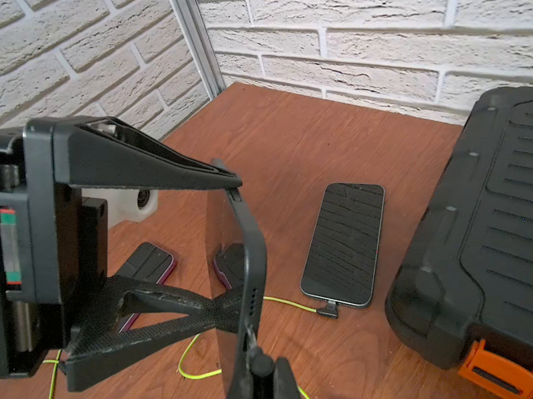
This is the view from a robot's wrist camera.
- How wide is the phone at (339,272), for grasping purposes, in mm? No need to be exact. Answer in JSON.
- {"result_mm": 68}
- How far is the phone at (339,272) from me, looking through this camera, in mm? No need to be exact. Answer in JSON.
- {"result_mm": 298}
